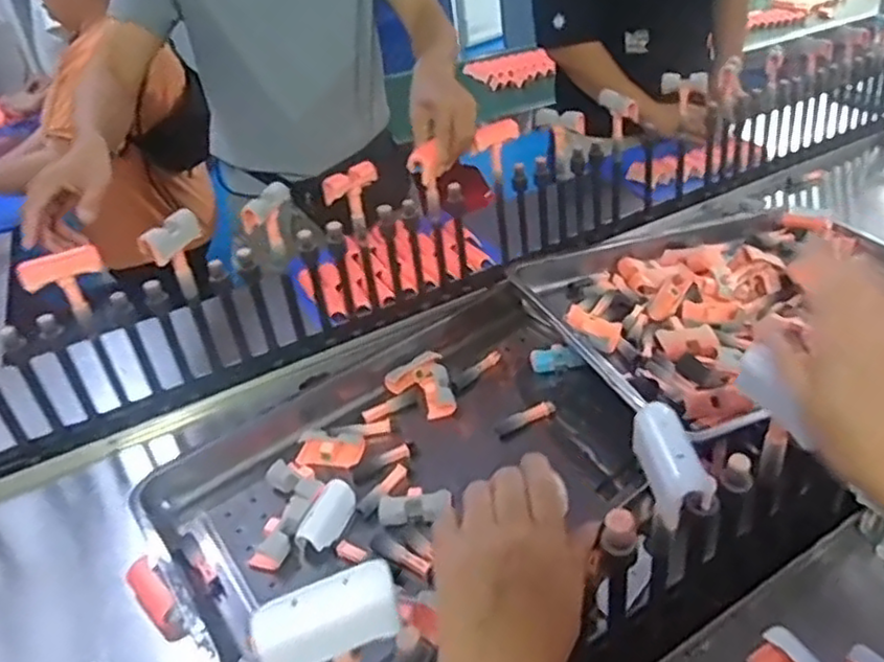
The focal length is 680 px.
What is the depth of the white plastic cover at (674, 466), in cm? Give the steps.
Opposite edges: (647, 404), (708, 510)
True span ≈ 8.0 cm
Span in pixels = sqrt((708 - 647)^2 + (510 - 404)^2) = 122 px
Distance from the camera = focal length * true span / span in pixels = 680 * 8.0 / 122 = 44.6 cm
